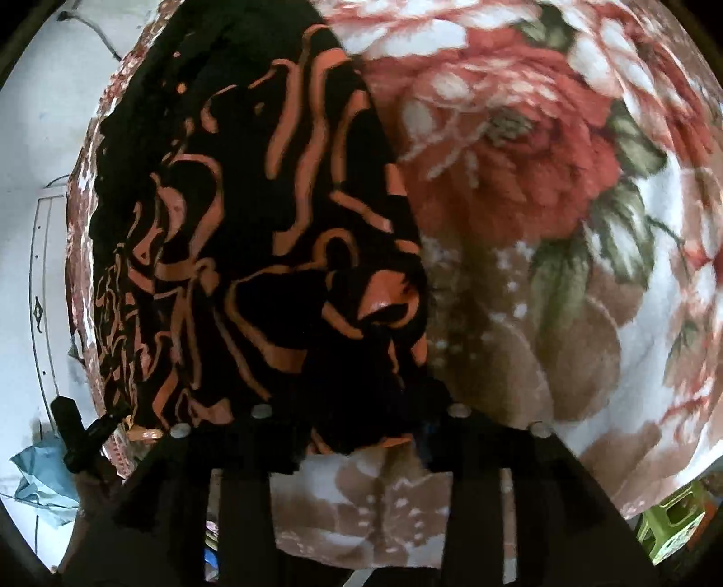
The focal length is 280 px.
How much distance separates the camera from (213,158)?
157 mm

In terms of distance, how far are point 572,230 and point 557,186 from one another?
0.020m

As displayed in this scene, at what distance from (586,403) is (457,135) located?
0.134 metres

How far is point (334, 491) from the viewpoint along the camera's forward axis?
133 millimetres

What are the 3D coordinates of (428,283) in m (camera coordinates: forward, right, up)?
(0.119, 0.029, 0.004)

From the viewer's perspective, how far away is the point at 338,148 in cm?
12.9

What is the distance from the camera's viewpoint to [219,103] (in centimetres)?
15.8

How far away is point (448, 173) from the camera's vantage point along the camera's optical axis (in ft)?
0.364

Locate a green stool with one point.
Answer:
(673, 519)

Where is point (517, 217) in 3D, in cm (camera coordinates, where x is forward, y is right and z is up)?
(9.8, 6.4, 3.1)

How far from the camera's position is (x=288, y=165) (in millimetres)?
142

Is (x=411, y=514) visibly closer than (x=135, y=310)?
Yes

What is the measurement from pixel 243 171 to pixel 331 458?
17.8 centimetres

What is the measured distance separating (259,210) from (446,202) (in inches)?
4.01

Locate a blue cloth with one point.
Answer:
(36, 479)

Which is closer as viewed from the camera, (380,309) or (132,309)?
(380,309)

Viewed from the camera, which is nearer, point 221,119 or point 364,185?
point 364,185

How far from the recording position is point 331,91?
124mm

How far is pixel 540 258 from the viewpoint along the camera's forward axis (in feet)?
0.311
